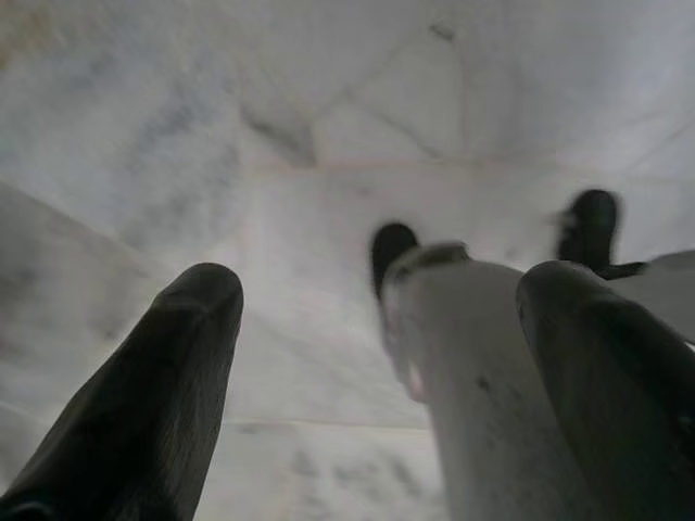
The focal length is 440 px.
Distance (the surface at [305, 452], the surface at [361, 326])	22.4 cm
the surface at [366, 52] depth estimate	55.8 cm
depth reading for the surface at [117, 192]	59.1 cm
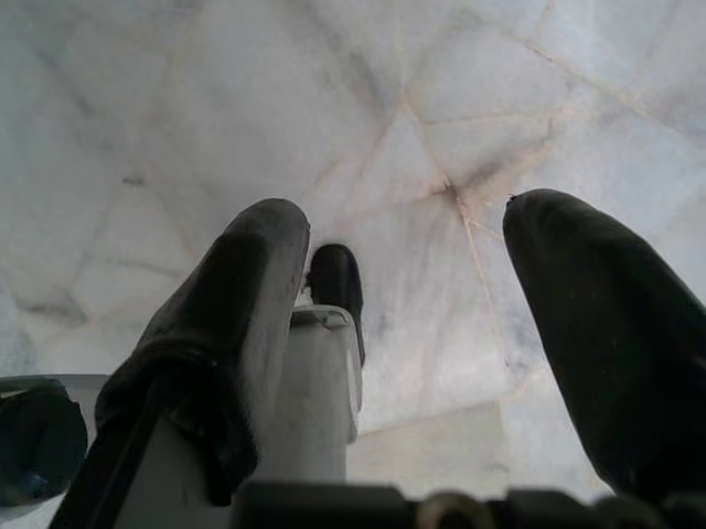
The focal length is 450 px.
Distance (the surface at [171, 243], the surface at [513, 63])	53.9 cm
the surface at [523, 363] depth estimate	63.5 cm
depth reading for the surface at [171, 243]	64.9 cm
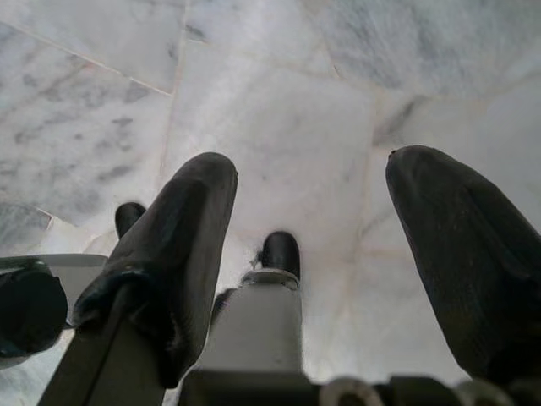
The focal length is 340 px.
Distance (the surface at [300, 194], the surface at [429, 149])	55.6 cm
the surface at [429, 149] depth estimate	9.4 cm
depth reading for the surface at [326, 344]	67.3 cm
